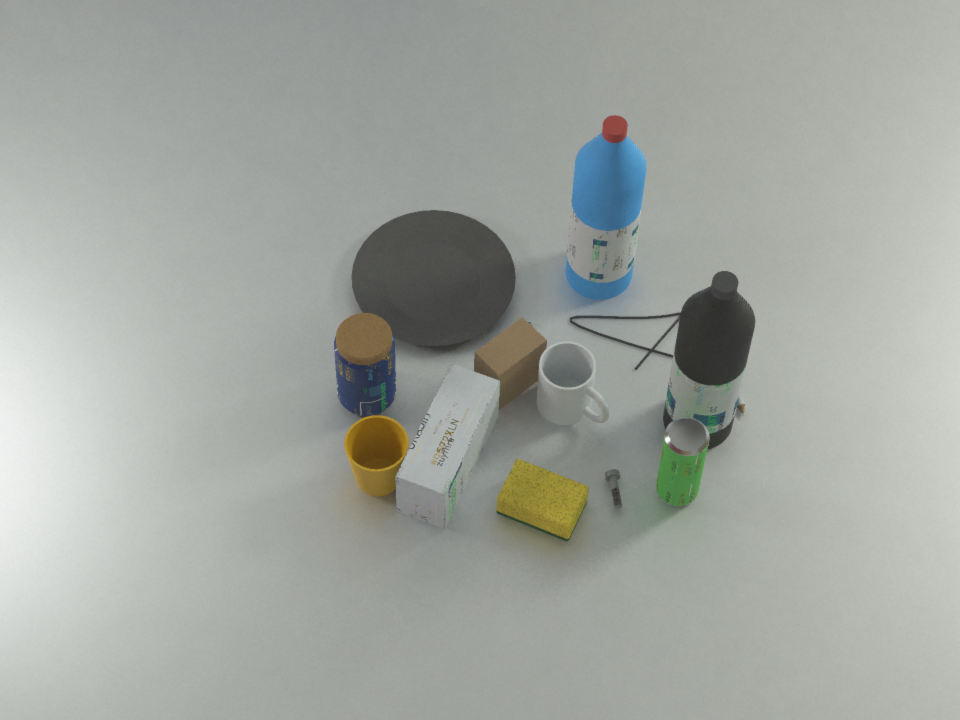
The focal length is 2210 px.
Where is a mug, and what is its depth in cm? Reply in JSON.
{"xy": [568, 385], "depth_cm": 280.3}
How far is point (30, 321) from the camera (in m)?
2.845
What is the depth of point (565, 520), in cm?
266.2
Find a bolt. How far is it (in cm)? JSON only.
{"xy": [613, 481], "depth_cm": 271.9}
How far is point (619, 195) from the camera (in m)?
2.686
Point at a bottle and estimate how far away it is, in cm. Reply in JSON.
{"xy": [710, 357], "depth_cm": 257.8}
